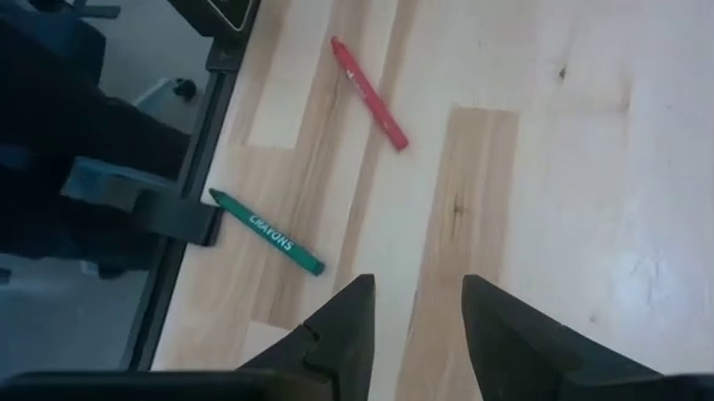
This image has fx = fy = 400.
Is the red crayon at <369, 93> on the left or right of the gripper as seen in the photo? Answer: Left
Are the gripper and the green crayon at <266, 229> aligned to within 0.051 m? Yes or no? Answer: No
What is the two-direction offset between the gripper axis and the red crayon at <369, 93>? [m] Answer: Left 0.02 m, up 0.05 m
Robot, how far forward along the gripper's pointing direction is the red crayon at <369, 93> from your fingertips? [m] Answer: 0.15 m
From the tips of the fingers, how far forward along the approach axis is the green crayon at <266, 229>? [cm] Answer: 11 cm
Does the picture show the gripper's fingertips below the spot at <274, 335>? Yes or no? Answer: No
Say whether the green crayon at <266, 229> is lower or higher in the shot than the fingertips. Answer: Higher
